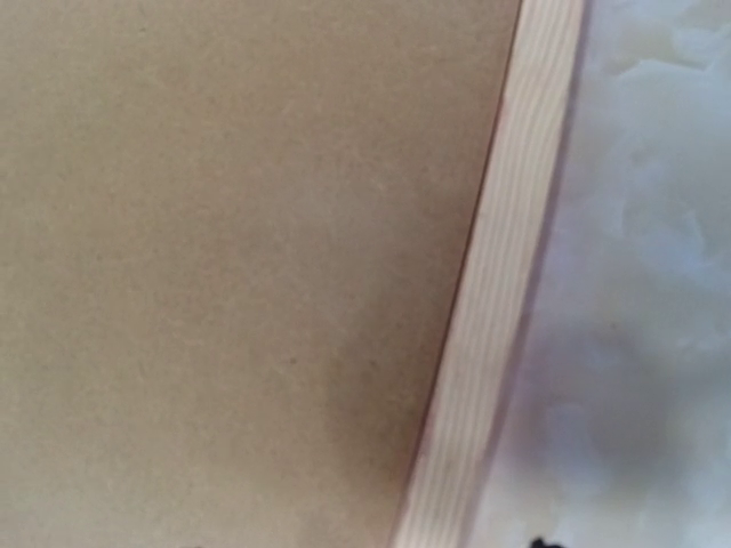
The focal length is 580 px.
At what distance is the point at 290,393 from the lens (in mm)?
143

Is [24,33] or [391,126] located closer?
[391,126]

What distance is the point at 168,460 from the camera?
0.485 feet

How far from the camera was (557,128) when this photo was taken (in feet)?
0.423

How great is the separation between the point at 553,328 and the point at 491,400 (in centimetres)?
2.7

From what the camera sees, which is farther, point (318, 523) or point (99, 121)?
point (99, 121)

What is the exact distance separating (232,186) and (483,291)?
0.070 m

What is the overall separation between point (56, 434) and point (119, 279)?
0.162ft

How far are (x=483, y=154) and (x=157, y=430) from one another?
0.365 ft

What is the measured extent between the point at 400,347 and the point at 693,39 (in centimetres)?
11.6

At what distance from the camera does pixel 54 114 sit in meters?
0.161

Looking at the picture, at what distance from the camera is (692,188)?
13.8cm

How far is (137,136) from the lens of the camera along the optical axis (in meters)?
0.156

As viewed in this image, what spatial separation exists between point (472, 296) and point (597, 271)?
1.41 inches

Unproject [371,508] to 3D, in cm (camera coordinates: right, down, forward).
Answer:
(0.3, 5.7, 13.7)

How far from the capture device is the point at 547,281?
0.143 metres

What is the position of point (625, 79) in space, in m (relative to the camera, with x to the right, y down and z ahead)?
(0.071, -0.052, 0.143)

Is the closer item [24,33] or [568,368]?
[568,368]

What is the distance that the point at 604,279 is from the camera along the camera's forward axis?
5.53 inches

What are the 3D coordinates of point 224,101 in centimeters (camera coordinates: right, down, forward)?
(-3.7, -4.7, 15.3)

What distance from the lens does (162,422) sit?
0.489 feet
